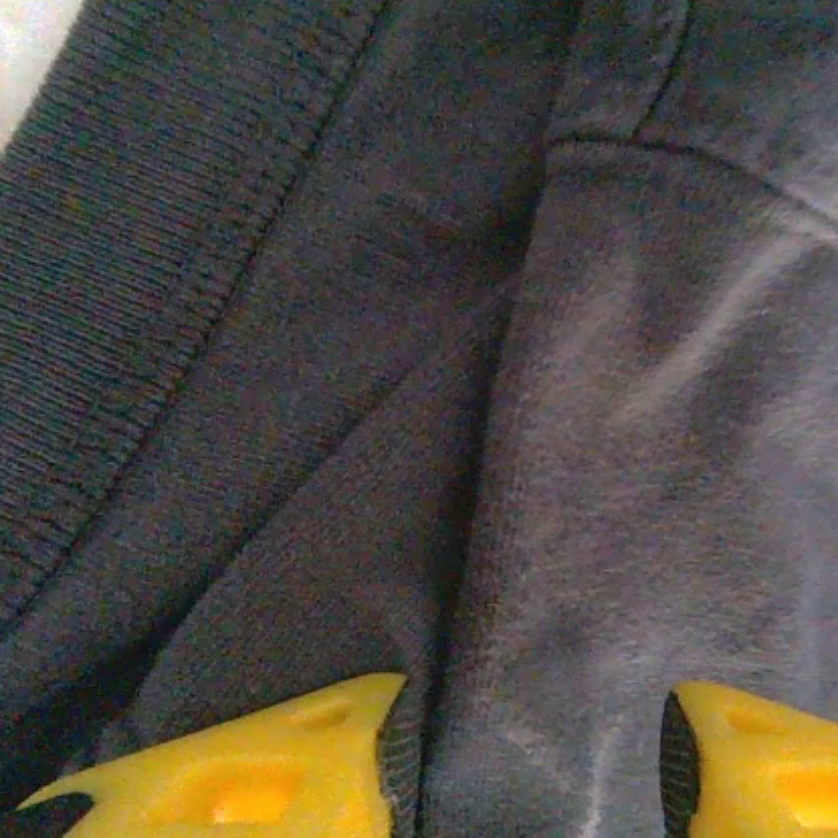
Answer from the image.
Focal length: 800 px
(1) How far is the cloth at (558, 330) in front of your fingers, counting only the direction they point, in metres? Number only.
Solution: 0.02
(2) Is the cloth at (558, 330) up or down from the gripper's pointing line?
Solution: up
